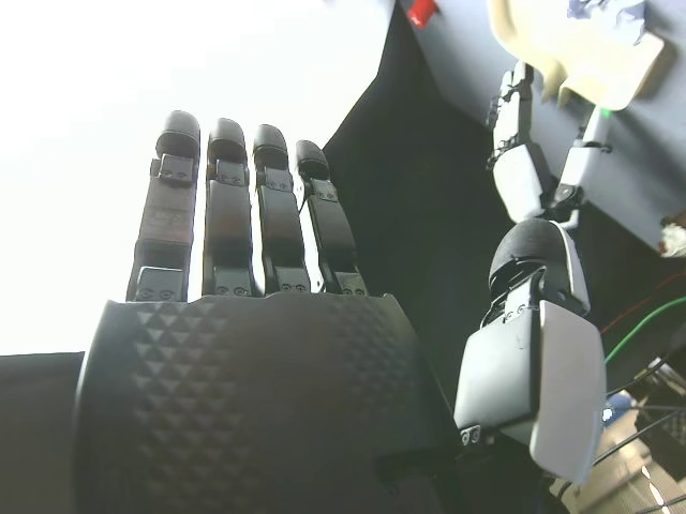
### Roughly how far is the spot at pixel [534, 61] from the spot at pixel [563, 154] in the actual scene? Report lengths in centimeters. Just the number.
27.4

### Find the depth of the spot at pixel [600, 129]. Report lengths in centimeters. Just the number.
33.4

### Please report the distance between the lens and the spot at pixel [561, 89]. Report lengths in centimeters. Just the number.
38.5

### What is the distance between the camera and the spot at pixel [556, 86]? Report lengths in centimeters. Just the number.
38.1

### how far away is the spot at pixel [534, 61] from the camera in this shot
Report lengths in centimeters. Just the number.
37.0

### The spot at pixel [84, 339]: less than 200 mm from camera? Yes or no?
no

